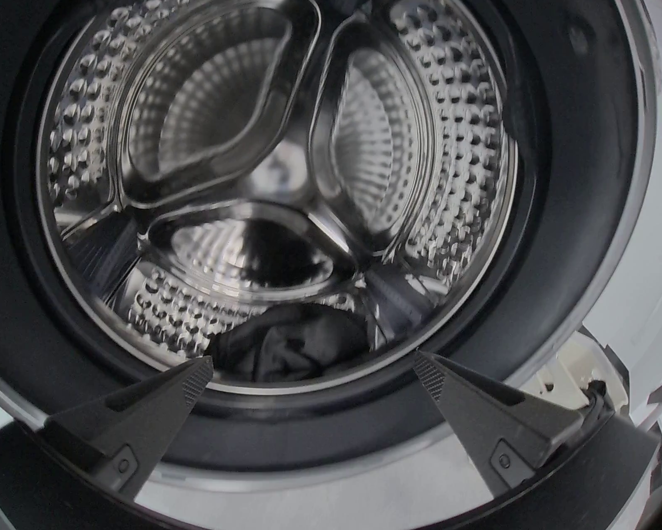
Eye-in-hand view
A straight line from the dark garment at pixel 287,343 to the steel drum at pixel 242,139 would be 25.4 cm long.
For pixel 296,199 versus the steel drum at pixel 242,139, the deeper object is pixel 296,199.
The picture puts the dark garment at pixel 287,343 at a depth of 23.6 cm.
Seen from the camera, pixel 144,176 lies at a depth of 23.2 cm.
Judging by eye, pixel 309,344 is 23.5 cm from the camera.
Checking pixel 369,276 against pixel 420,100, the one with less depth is pixel 420,100.
